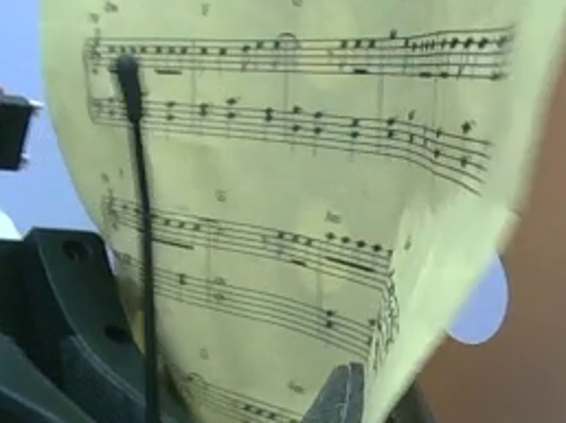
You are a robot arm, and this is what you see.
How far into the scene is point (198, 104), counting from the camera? 198 millimetres
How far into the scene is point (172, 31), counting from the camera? 199 millimetres
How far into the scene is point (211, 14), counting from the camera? 190 millimetres
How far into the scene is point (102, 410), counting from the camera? 201 millimetres
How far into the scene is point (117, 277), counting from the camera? 236 millimetres
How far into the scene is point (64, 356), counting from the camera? 219 millimetres
